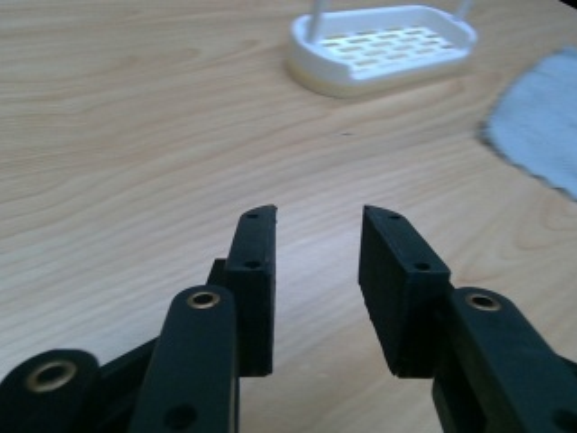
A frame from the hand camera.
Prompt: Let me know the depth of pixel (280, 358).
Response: 14.6 centimetres

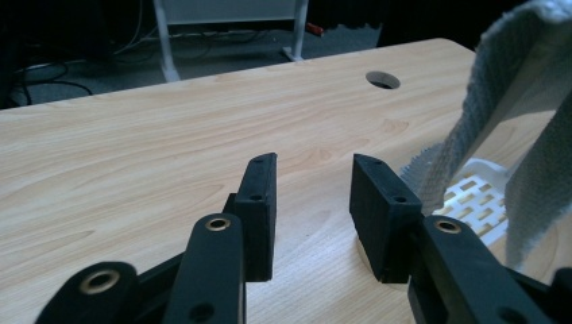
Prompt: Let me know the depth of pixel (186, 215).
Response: 22.7 centimetres

